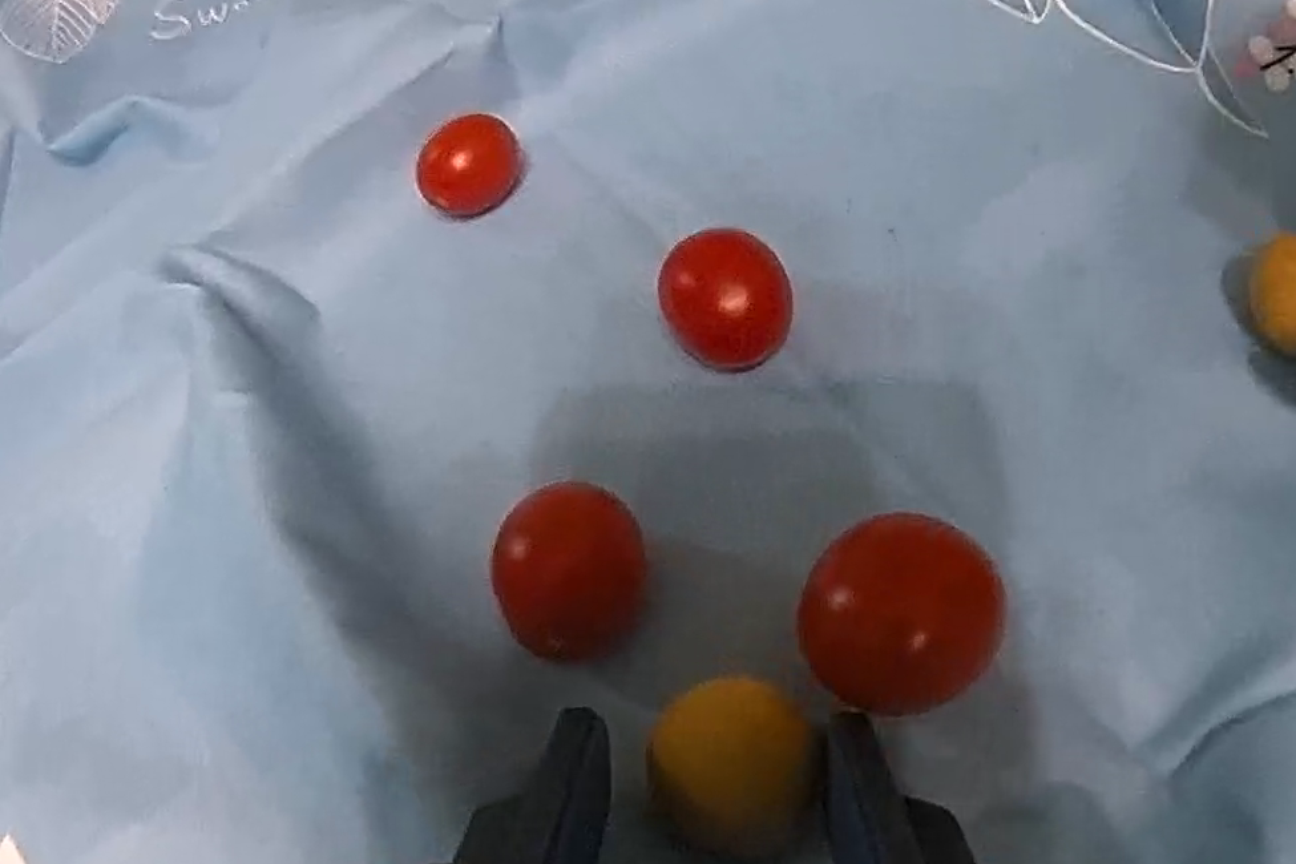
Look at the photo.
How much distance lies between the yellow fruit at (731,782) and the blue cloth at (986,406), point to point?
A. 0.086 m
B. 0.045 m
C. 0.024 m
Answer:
A
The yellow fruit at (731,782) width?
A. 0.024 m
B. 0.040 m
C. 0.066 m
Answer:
A
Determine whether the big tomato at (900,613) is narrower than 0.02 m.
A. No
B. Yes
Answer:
A
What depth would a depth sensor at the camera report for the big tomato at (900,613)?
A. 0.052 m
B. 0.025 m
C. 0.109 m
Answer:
C
